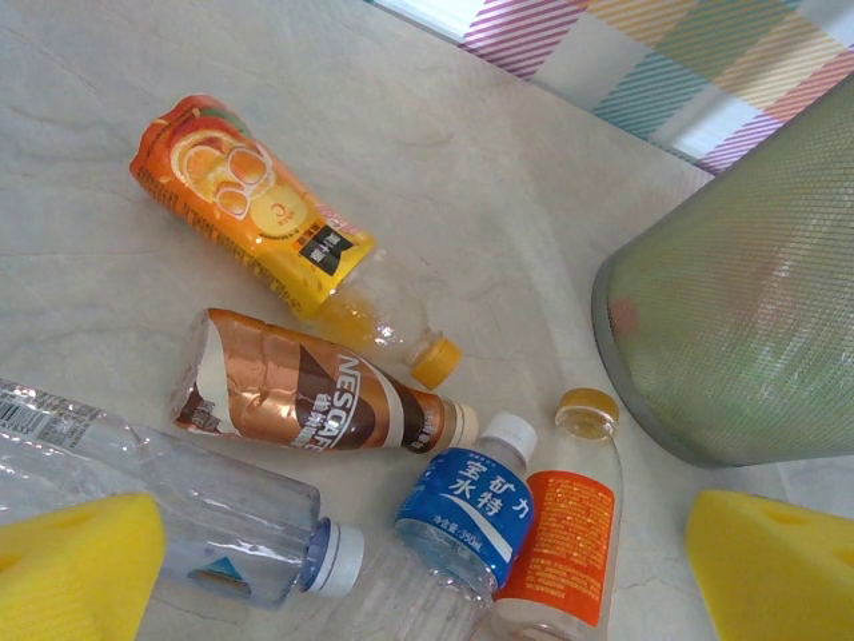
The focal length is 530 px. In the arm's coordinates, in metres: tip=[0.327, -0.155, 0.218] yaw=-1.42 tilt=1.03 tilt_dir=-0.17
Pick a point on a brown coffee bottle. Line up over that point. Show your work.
Brown coffee bottle: pixel (314, 401)
Where the gripper would land: (241, 568)
Offset right in the image ~ 0.019 m
Offset up in the image ~ 0.070 m
Image right, in the arm's axes = (cos(yaw), sin(yaw)) = (cos(-1.42), sin(-1.42)) = (0.150, -0.989)
Image up, in the arm's axes = (-sin(yaw), cos(yaw)) = (0.989, 0.150)
Move = offset right * image right + offset up * image up = 0.019 * (0.150, -0.989) + 0.070 * (0.989, 0.150) = (0.072, -0.008) m
New position = tip + move = (0.327, -0.155) + (0.072, -0.008) = (0.399, -0.163) m
Length of the move = sqrt(0.072**2 + (-0.008)**2) = 0.072 m
Lined up before moving (within 0.02 m)? 0.072 >= 0.02, so no
